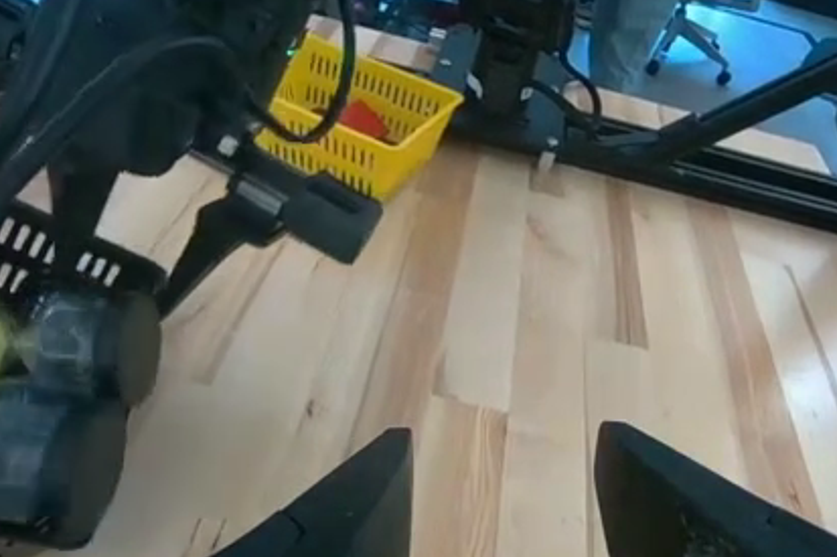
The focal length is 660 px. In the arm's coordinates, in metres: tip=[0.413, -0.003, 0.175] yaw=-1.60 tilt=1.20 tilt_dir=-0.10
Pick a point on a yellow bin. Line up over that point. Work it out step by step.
Yellow bin: at (373, 165)
Going straight down, the gripper lands: below the image
Error right in the image ≈ -0.043 m
Error up in the image ≈ 0.340 m
Image right, in the arm's axes = (cos(yaw), sin(yaw)) = (cos(-1.60), sin(-1.60)) = (-0.029, -1.000)
Image up, in the arm's axes = (-sin(yaw), cos(yaw)) = (1.000, -0.029)
Move = error right × image right + error up × image up = -0.043 × (-0.029, -1.000) + 0.340 × (1.000, -0.029) = (0.341, 0.033) m
Target = tip + move = (0.413, -0.003) + (0.341, 0.033) = (0.754, 0.030) m
Length of the move = √(0.341² + 0.033²) = 0.343 m
Already lined up (within 0.02 m)? 0.343 ≥ 0.02, so no
